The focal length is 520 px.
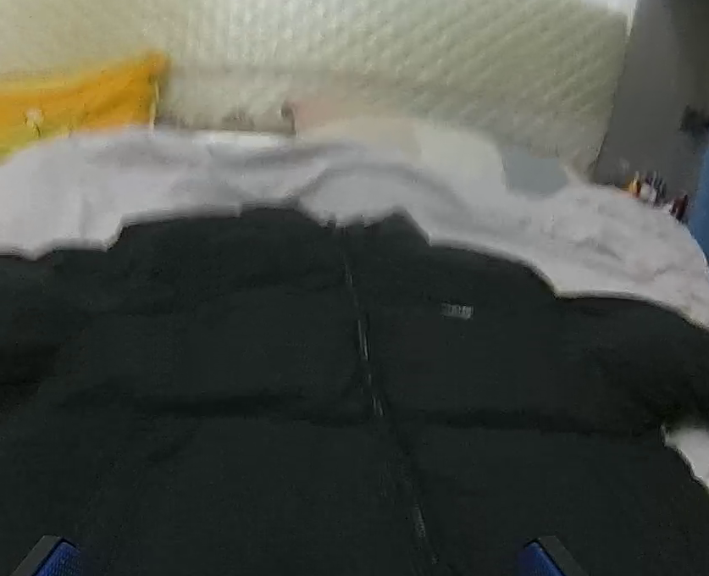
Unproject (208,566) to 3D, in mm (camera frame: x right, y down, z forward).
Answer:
(-69, 132, 216)

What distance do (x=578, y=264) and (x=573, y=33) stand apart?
2.604ft

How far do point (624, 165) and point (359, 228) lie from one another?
117.2 cm

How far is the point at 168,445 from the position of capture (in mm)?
294

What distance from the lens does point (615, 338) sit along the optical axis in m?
0.50

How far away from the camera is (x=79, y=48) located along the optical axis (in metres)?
1.01

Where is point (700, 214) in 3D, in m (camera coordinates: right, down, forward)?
(0.791, -0.206, 1.002)

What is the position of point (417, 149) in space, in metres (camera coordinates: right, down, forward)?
(0.120, -0.263, 0.959)

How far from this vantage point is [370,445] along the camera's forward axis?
323 millimetres

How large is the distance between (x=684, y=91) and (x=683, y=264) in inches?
31.01

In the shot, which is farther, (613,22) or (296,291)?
(613,22)

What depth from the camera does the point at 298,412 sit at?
34.2cm

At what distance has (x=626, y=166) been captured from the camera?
1.40 metres

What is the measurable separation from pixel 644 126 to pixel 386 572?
5.055ft

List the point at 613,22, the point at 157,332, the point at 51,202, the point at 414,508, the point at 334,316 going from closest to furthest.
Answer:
the point at 414,508
the point at 157,332
the point at 334,316
the point at 51,202
the point at 613,22

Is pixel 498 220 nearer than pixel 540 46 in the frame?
Yes

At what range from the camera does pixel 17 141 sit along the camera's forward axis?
0.83m

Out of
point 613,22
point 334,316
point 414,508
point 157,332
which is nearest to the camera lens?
point 414,508

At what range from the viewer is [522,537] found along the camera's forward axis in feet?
0.86

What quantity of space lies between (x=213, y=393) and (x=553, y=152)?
4.121ft

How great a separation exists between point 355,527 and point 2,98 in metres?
1.18

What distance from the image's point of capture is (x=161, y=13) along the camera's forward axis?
1024mm

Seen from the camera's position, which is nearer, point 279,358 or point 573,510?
point 573,510
